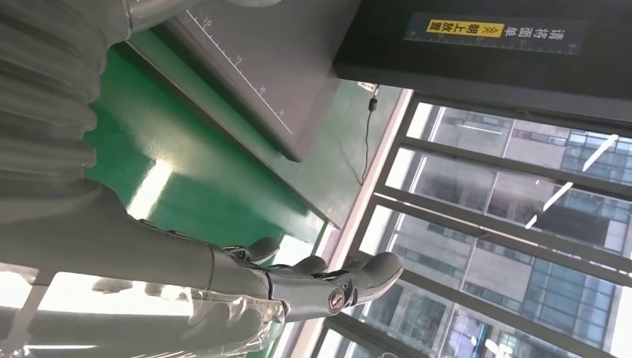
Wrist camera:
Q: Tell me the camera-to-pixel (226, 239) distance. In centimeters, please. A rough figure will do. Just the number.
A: 44
